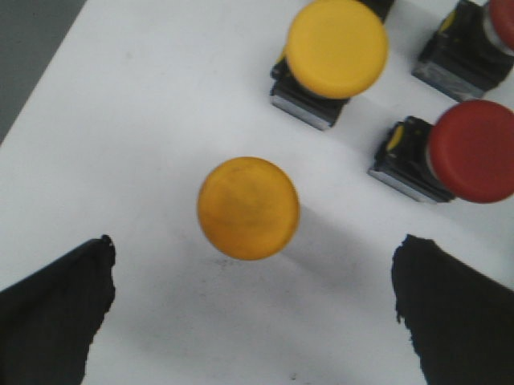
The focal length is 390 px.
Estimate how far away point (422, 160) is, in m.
0.170
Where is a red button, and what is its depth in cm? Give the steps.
Position in the image: (471, 138)
Endpoints: (471, 101), (471, 200)
Apparent span = 200 - 101 = 99 px
Physical span ≈ 3.7 cm
Depth = focal length * physical span / apparent span = 390 * 3.7 / 99 = 14.6 cm
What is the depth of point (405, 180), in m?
0.188
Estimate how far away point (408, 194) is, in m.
0.212
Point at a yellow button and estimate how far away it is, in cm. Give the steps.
Position in the image: (336, 47)
Endpoints: (286, 49), (387, 49)
Apparent span = 387 - 286 = 101 px
Physical span ≈ 3.7 cm
Depth = focal length * physical span / apparent span = 390 * 3.7 / 101 = 14.3 cm
